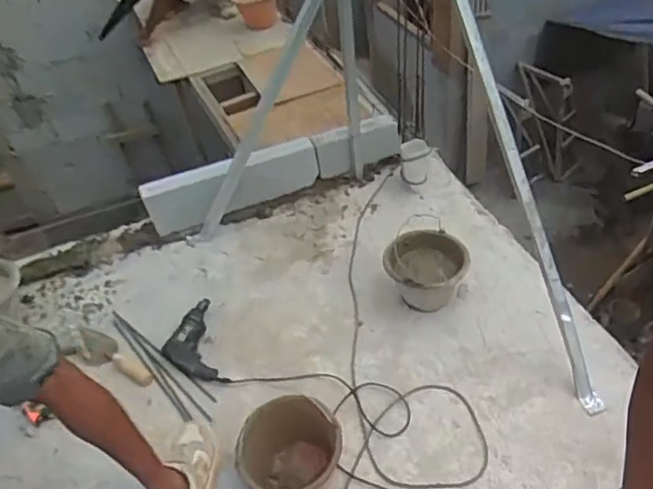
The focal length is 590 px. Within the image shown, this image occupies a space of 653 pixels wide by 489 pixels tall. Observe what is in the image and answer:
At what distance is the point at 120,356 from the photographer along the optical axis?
5.611 ft

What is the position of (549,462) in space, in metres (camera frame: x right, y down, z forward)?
(0.550, 0.541, 1.380)

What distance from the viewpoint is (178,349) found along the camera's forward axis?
1.687 meters

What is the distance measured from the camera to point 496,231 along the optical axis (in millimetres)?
1969

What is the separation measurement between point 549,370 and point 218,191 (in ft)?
3.951

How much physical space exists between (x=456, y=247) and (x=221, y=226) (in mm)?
807

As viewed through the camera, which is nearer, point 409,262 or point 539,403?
point 539,403

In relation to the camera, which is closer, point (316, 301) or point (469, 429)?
point (469, 429)

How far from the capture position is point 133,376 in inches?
65.54

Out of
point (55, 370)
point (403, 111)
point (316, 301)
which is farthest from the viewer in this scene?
point (403, 111)

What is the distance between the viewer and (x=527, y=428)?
1.448 m

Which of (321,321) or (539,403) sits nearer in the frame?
(539,403)

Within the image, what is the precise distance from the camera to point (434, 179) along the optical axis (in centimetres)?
214.6

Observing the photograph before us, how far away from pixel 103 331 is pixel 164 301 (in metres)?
0.193

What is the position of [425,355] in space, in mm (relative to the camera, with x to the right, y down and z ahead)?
(284, 318, 1658)

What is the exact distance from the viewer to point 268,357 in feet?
5.544

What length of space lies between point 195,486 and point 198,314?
559mm

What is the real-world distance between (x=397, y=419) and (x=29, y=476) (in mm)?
874

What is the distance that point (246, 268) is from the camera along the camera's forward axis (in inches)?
76.89

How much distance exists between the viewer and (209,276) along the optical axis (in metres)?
1.935

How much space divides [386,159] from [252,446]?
1.161 metres

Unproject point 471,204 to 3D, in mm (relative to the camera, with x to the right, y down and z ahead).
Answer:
(512, -141, 2030)

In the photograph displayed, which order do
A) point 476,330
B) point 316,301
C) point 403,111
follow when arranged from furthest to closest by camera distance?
1. point 403,111
2. point 316,301
3. point 476,330
